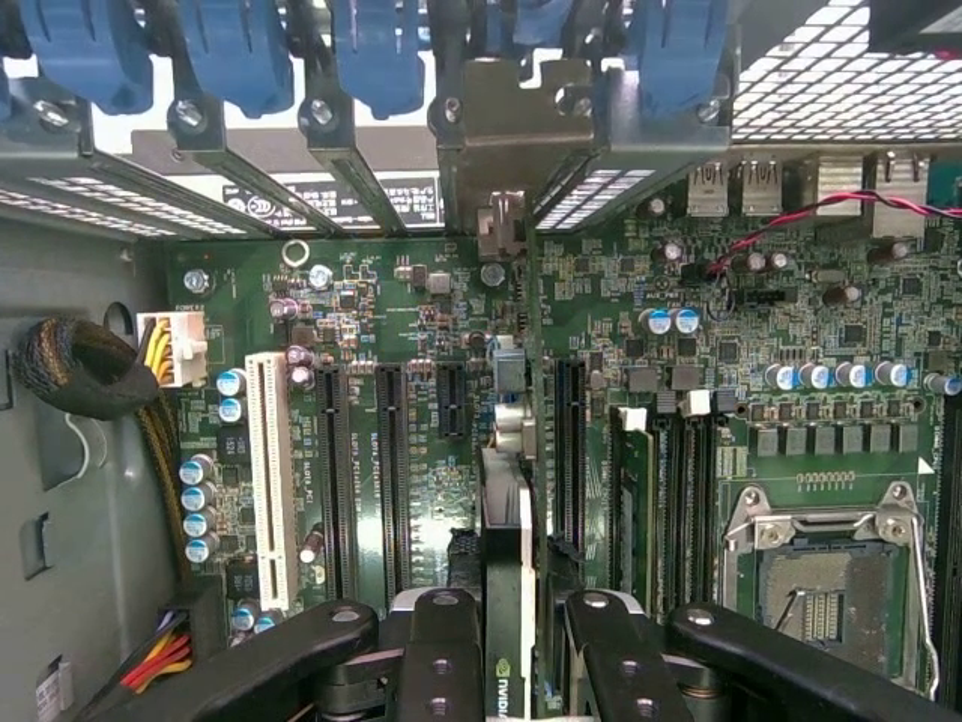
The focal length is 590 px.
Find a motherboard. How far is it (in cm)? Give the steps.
Location: (740, 424)
Edge pixels: (180, 440), (940, 455)
Apparent size = √((940 - 180)² + (455 - 440)²) = 760 px
True size ≈ 27.4 cm
Depth = focal length · true size / apparent size = 590 · 27.4 / 760 = 21.3 cm
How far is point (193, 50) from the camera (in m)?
0.077
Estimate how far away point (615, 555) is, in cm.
21.1
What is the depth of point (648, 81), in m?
0.084
